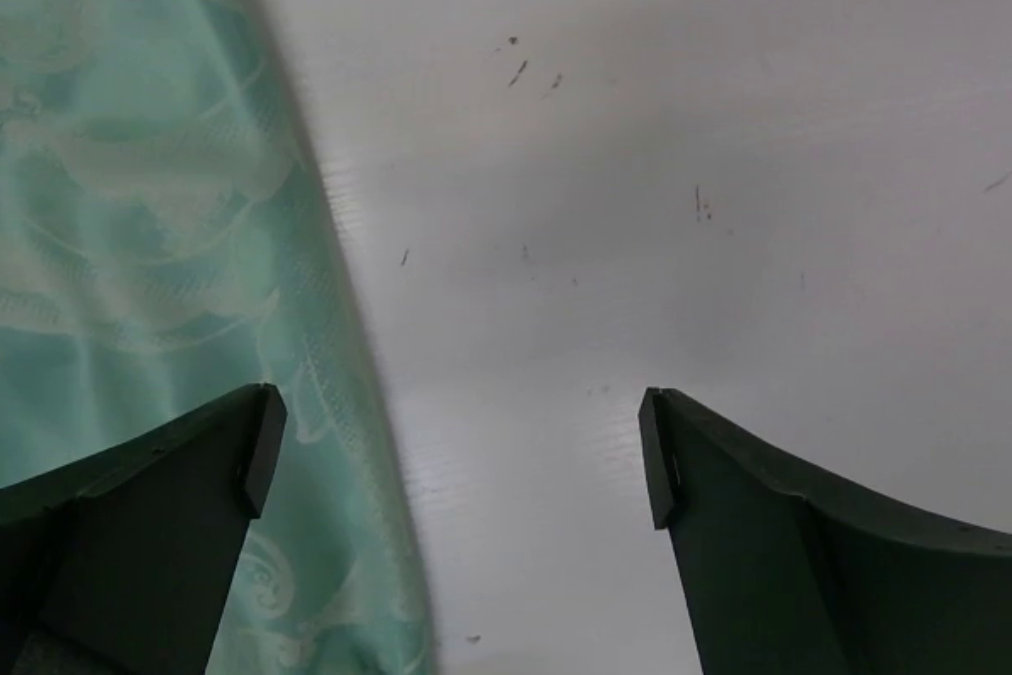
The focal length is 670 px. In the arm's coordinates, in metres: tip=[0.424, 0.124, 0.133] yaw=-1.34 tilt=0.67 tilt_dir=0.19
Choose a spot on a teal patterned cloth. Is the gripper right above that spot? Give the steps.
Teal patterned cloth: pixel (136, 258)
Where the gripper would land: (463, 308)
Error right in the picture: about -0.121 m
Error up in the picture: about 0.020 m
Picture right, in the arm's axes = (cos(yaw), sin(yaw)) = (cos(-1.34), sin(-1.34)) = (0.229, -0.973)
Picture up, in the arm's axes = (-sin(yaw), cos(yaw)) = (0.973, 0.229)
Move = error right * picture right + error up * picture up = -0.121 * (0.229, -0.973) + 0.020 * (0.973, 0.229) = (-0.008, 0.122) m
Goal = tip + move = (0.424, 0.124) + (-0.008, 0.122) = (0.416, 0.246) m
Length of the move = sqrt((-0.008)^2 + 0.122^2) = 0.122 m
Lined up (within 0.02 m)? 0.122 >= 0.02, so no
